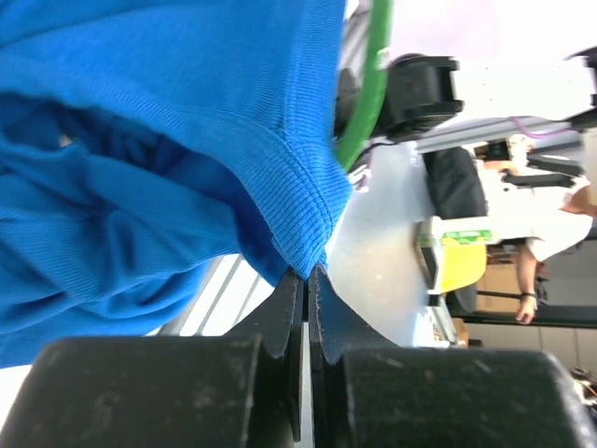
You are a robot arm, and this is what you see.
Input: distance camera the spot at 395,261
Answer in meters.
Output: 0.641 m
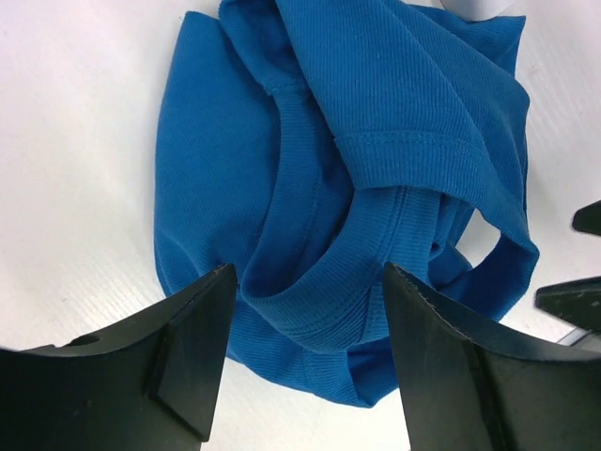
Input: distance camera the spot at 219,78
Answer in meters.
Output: 0.184 m
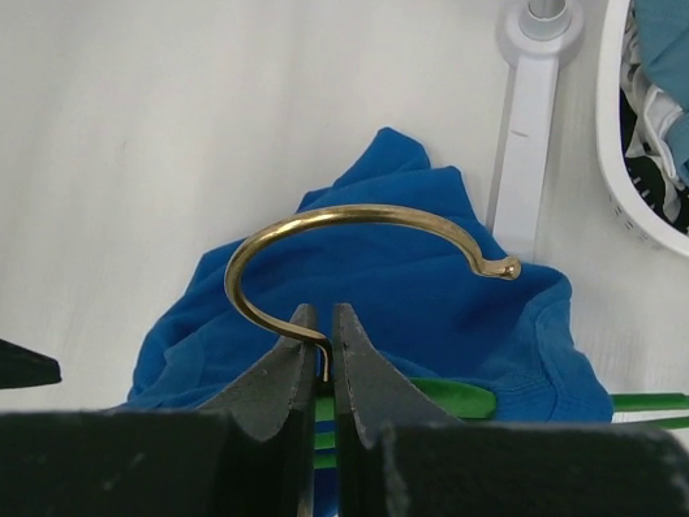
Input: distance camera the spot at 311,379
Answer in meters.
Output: 0.093 m
